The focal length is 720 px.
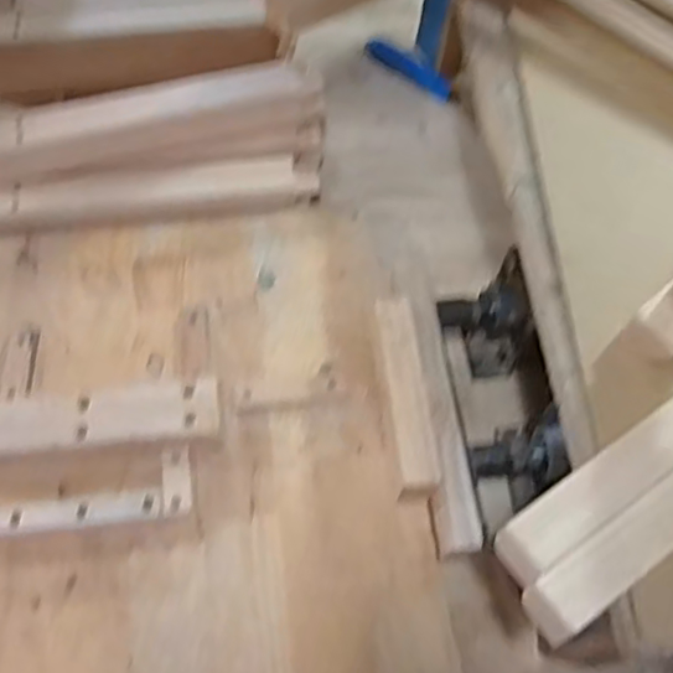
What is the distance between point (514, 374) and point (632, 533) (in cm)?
32.0

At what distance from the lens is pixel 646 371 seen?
1.849 ft

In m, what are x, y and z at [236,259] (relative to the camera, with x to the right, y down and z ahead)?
(-0.115, -0.088, 0.799)

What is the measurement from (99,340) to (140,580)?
9.72 inches

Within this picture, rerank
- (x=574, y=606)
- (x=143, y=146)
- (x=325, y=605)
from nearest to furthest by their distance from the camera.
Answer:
1. (x=574, y=606)
2. (x=325, y=605)
3. (x=143, y=146)

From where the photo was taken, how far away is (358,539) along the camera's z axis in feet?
2.206

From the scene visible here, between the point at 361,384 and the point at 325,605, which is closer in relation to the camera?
the point at 325,605

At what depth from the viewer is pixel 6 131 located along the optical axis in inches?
30.03

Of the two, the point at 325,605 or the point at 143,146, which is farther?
the point at 143,146

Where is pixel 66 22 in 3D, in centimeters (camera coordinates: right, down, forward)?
(-34.2, -39.7, 85.3)

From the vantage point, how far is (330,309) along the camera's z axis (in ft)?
2.540

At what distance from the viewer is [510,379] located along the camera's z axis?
79.0 cm

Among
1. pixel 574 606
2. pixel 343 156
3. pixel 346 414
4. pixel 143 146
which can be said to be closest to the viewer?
pixel 574 606

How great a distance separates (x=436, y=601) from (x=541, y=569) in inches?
8.06

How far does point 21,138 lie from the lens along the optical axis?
76.4 cm

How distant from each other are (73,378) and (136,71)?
1.410ft

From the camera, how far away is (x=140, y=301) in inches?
30.35

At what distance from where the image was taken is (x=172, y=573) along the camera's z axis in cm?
65.1

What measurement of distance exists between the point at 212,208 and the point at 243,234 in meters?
0.048

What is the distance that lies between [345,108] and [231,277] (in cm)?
31.5

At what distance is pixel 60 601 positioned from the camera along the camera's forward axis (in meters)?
0.636

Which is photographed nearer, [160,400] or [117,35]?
[160,400]

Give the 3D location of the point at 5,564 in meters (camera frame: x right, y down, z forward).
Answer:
(-0.297, 0.202, 0.641)
